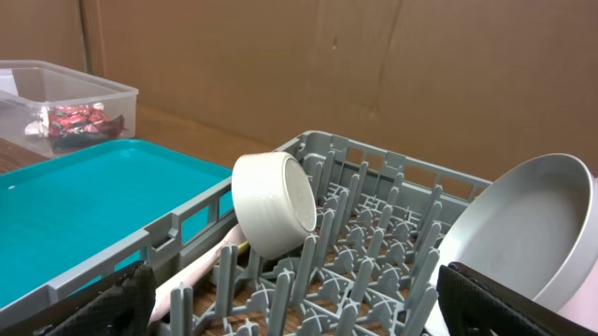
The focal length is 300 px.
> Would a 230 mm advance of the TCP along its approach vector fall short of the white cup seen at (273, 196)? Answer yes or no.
no
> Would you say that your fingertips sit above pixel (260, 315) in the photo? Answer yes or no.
yes
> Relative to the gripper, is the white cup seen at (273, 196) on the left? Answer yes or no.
yes
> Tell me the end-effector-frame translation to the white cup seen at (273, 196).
left by 22 mm, down by 70 mm, forward by 171 mm
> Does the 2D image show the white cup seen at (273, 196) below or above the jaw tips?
above
